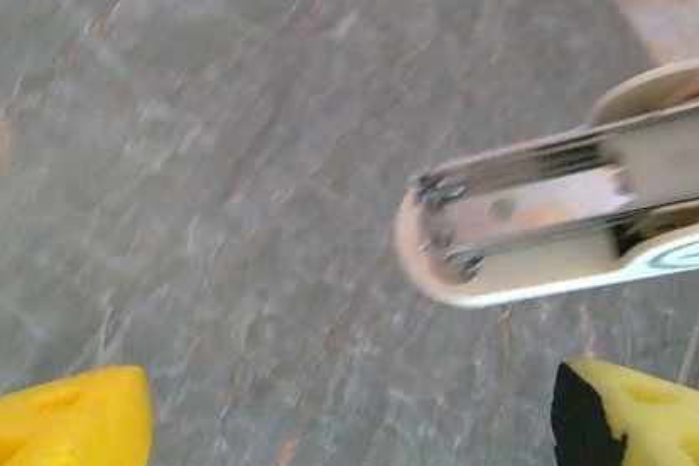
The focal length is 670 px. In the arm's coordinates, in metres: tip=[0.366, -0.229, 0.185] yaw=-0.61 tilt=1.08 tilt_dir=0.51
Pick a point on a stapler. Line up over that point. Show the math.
Stapler: pixel (578, 216)
Going straight down, the gripper lands at: (20, 444)
Gap right in the picture ~ 0.032 m
Gap up in the picture ~ 0.028 m
Picture right, in the arm's axes = (cos(yaw), sin(yaw)) = (cos(-0.61), sin(-0.61)) = (0.820, -0.573)
Picture up, in the arm's axes = (-sin(yaw), cos(yaw)) = (0.573, 0.820)
Move = gap right * picture right + gap up * picture up = 0.032 * (0.820, -0.573) + 0.028 * (0.573, 0.820) = (0.042, 0.005) m
Goal = tip + move = (0.366, -0.229) + (0.042, 0.005) = (0.408, -0.224) m
Length of the move = sqrt(0.042**2 + 0.005**2) = 0.042 m
Already lined up (within 0.02 m)? 0.042 >= 0.02, so no
